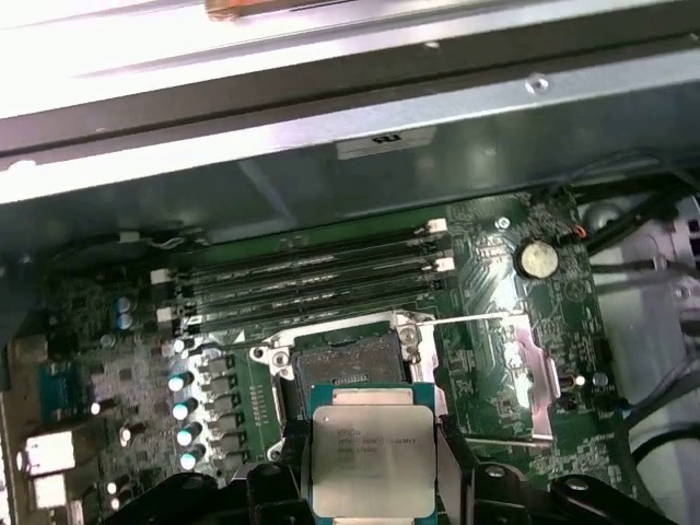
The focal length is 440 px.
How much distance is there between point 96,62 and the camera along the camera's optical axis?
0.879 feet

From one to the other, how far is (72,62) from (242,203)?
7.44 inches

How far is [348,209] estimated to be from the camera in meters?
0.222

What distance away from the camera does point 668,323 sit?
252 mm

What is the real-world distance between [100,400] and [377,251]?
0.556 feet

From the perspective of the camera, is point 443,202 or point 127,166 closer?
point 127,166

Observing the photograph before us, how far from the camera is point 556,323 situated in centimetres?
23.9

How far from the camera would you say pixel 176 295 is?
0.753 feet

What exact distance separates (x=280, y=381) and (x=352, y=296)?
0.197ft

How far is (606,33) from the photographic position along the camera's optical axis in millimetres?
94

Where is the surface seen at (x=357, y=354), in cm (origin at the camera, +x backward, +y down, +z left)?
(-23.4, 4.7, -0.5)

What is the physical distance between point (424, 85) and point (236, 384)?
19.3 centimetres

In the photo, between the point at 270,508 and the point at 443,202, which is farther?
the point at 443,202

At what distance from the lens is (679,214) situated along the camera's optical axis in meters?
0.250

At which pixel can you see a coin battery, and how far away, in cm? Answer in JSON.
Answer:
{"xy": [535, 258], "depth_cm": 23.5}

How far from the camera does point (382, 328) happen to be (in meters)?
0.237

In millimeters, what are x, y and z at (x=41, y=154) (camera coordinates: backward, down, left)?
(-94, -25, 67)

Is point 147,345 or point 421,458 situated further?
point 147,345

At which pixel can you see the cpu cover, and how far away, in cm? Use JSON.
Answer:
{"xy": [531, 375], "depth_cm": 23.7}
